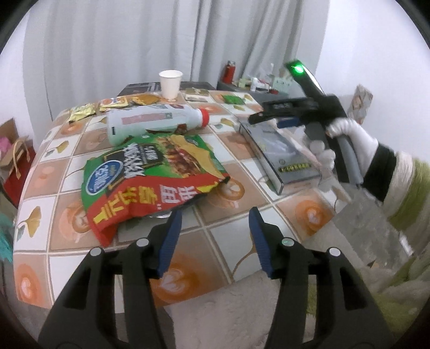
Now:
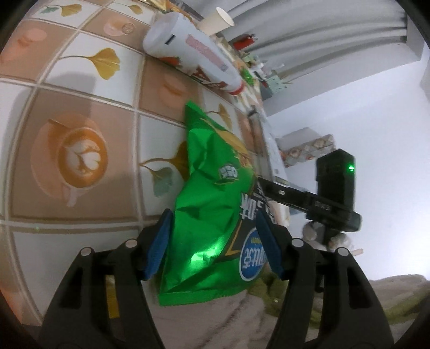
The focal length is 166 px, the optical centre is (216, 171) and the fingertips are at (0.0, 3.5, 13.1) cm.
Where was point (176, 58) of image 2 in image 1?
[129, 137]
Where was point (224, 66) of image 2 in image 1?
[167, 115]
